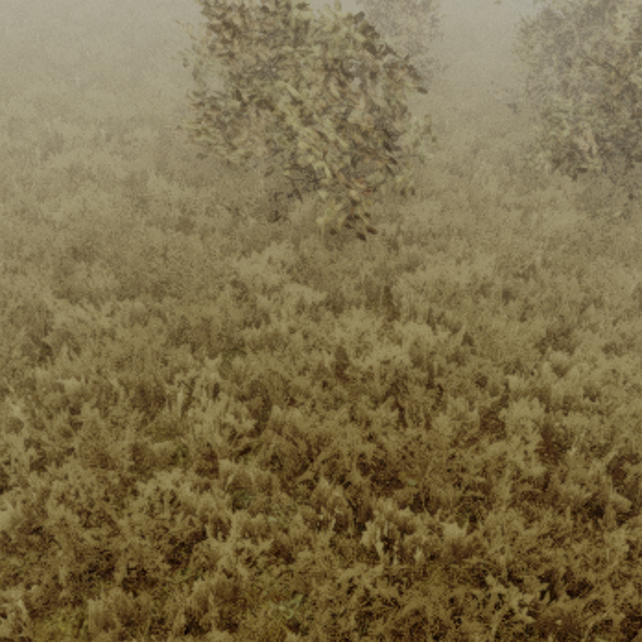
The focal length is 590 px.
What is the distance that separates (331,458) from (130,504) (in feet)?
4.92

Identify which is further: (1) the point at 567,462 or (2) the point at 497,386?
(2) the point at 497,386

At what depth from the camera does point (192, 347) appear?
19.1 ft

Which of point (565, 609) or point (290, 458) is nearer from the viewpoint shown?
point (565, 609)

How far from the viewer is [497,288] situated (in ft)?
21.1

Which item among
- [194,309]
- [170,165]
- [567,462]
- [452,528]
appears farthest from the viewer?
[170,165]

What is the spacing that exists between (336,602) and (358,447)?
3.38 feet

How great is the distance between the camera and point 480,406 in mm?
5037

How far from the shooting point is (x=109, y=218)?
639 centimetres

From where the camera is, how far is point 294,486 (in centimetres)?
459

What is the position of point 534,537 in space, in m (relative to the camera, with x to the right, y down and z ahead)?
(1.38, 1.40, 3.62)

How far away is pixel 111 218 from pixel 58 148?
136 inches

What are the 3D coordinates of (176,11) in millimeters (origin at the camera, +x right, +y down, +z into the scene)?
(-3169, -6857, 13905)

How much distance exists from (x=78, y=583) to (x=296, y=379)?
207 cm

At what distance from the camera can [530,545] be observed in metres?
3.43

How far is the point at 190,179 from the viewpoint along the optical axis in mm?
8018

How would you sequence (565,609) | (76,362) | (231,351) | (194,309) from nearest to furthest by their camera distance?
(565,609) → (76,362) → (194,309) → (231,351)

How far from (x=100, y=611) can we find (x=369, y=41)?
5.19m

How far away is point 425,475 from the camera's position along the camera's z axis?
4209 mm

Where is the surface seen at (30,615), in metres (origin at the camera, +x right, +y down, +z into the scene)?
(-1.81, 1.86, 3.75)

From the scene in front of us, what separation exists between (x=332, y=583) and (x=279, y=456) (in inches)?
53.1

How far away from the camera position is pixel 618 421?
471 centimetres

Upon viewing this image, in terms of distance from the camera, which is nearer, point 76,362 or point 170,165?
point 76,362
